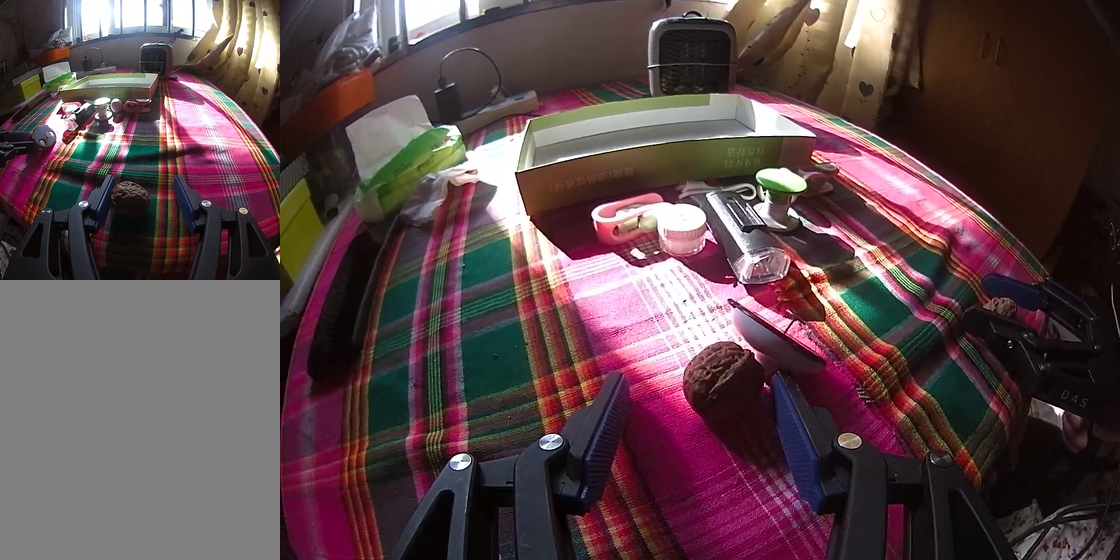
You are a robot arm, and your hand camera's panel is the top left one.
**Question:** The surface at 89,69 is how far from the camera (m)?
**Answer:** 0.587 m

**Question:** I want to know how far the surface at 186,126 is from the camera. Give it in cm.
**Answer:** 19.8 cm

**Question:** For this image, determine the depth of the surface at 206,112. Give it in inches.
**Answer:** 9.4 in

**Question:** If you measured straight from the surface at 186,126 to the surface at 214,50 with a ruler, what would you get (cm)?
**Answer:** 54.4 cm

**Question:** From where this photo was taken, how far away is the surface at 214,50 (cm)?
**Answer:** 44.5 cm

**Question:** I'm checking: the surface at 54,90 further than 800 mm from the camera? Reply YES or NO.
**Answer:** NO

